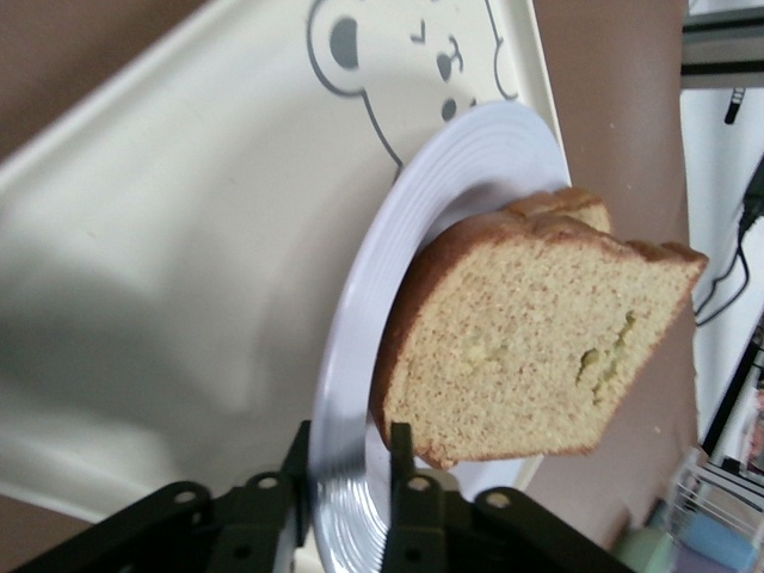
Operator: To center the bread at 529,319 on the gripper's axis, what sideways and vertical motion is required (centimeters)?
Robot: 6.6 centimeters right, 5.0 centimeters up
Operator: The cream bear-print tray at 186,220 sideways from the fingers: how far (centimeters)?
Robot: 5.2 centimeters left
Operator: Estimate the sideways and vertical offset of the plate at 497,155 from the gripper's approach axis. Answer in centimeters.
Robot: 5.3 centimeters right, 11.2 centimeters up
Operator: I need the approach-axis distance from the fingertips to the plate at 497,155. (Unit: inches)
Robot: around 0.8 inches
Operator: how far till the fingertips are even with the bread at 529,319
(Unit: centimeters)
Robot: around 1.8 centimeters
